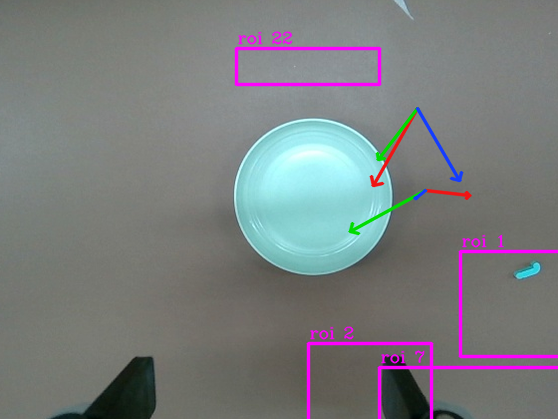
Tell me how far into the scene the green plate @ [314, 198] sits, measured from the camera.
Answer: Close to 0.501m.
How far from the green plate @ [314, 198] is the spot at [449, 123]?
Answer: Best guess: 0.193m.
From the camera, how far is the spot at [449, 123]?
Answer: Depth: 0.474m.
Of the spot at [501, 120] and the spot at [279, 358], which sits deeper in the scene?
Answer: The spot at [279, 358] lies farther out.
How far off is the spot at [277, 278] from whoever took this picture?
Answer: Looks like 0.533m.
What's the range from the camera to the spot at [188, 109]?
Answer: About 0.503m from the camera.
